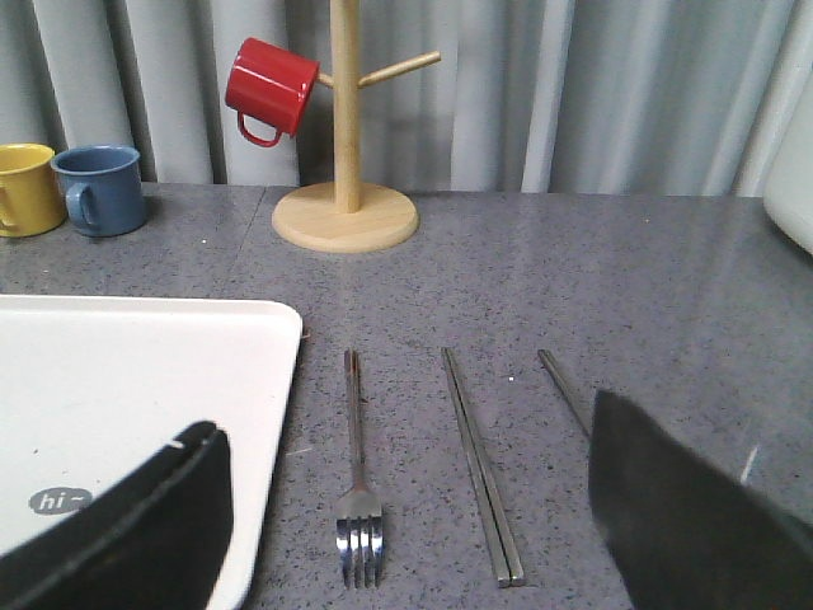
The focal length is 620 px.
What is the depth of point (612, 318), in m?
0.512
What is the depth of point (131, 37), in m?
0.653
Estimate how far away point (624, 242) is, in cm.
62.9
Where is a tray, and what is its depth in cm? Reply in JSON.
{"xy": [106, 375], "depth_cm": 42.8}
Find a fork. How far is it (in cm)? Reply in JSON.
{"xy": [360, 528], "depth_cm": 33.3}
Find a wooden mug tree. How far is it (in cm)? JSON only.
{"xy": [346, 215], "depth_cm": 63.0}
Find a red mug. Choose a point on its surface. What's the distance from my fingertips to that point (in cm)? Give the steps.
Where the fingertips would meet: pixel (418, 462), depth: about 11.7 cm
Red mug: pixel (272, 79), depth: about 55.4 cm
Ahead = object depth - fingertip depth = 55.4 - 11.7 = 43.7 cm
Right of the fingertips: about -11.8 cm
Down from the fingertips: about -21.8 cm
Total distance = sqrt(ahead^2 + right^2 + down^2) = sqrt(43.7^2 + (-11.8)^2 + (-21.8)^2) = 50.2 cm
